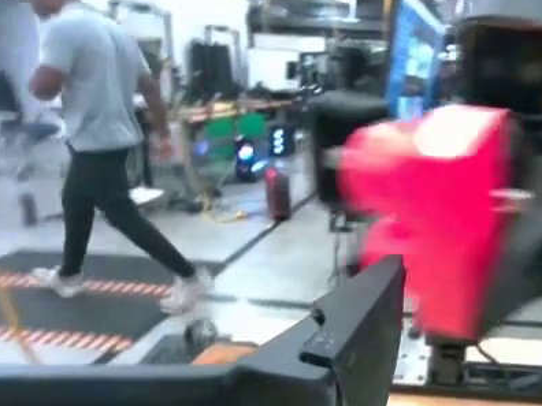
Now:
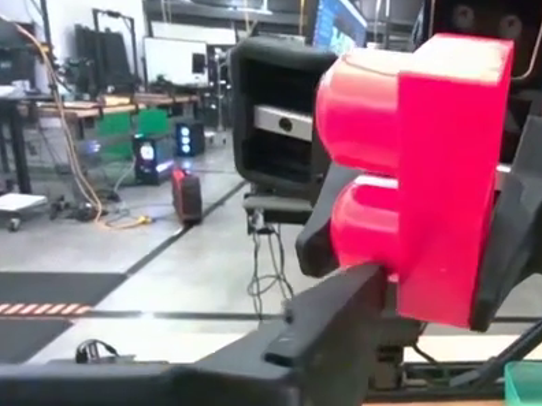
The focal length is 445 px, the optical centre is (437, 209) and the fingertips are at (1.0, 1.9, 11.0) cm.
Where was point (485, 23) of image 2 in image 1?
[511, 71]
